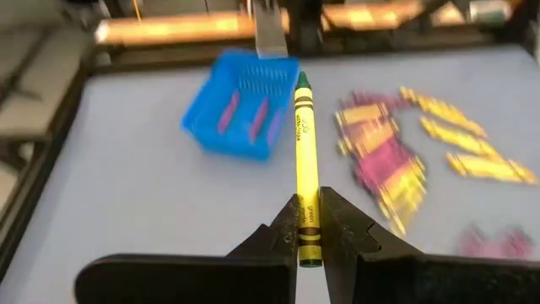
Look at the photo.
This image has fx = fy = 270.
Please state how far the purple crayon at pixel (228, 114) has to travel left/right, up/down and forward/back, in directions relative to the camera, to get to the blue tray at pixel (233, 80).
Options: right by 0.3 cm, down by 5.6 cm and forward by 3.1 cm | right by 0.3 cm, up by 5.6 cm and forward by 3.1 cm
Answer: right by 0.3 cm, up by 5.6 cm and forward by 3.1 cm
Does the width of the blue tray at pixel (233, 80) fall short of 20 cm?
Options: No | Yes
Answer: Yes
